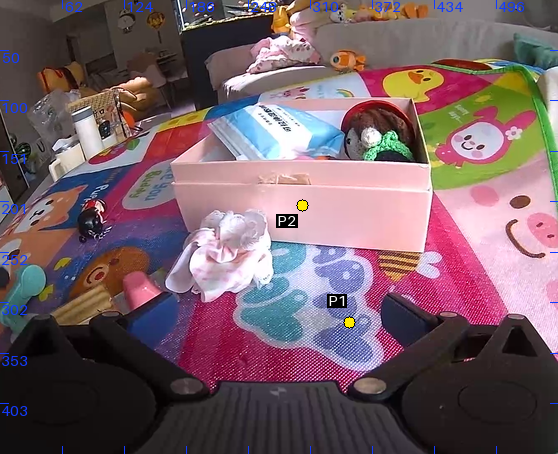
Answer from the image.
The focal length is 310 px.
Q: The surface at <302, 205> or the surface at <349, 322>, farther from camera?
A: the surface at <302, 205>
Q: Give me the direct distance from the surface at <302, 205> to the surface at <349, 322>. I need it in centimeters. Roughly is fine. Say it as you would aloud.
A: nine centimetres
